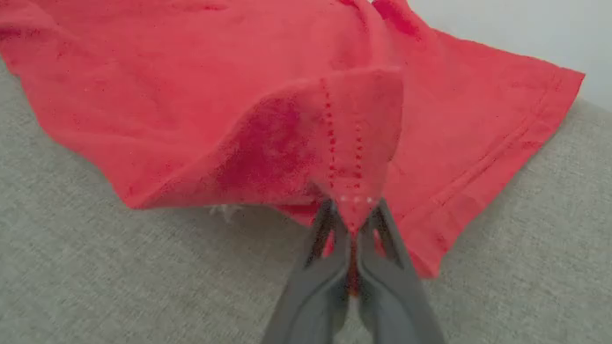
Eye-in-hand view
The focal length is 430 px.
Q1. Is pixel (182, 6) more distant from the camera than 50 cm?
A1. no

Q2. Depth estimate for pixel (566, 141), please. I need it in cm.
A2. 23.7

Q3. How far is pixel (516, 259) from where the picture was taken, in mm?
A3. 172

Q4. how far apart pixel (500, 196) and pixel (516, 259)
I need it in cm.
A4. 3.9

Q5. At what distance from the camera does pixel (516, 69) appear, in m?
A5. 0.275

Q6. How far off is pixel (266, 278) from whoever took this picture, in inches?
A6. 6.4

